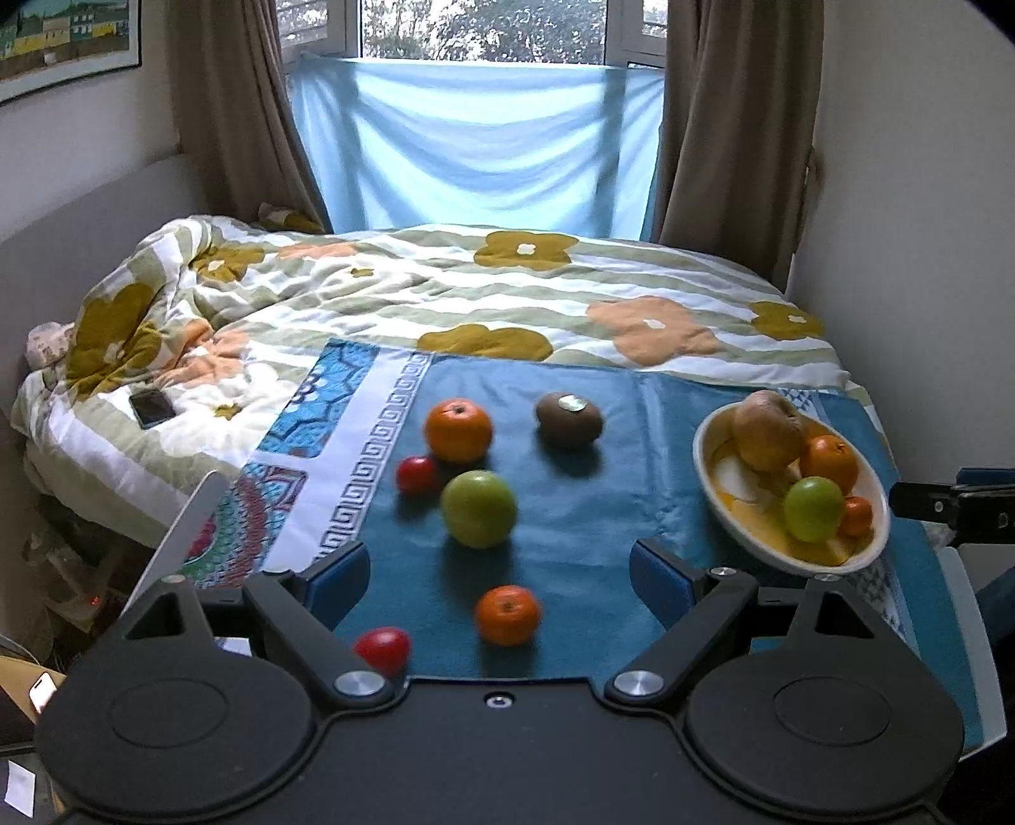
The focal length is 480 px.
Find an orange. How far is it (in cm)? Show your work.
Position in the image: (460, 428)
Edge pixels: (424, 431), (492, 431)
Span in pixels = 492 - 424 = 68 px
Physical span: about 5.6 cm
Distance from the camera = focal length * physical span / span in pixels = 480 * 5.6 / 68 = 39.5 cm
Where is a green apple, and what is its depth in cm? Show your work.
Position in the image: (477, 502)
Edge pixels: (461, 474), (496, 544)
Span in pixels = sqrt((496 - 461)^2 + (544 - 474)^2) = 78 px
Physical span: about 5.4 cm
Distance from the camera = focal length * physical span / span in pixels = 480 * 5.4 / 78 = 33.2 cm
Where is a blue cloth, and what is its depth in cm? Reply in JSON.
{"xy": [406, 141], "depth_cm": 142.5}
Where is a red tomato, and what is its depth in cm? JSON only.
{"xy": [386, 648], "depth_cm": 25.7}
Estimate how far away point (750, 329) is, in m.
0.989
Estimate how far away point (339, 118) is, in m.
1.357
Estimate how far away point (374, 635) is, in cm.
26.3
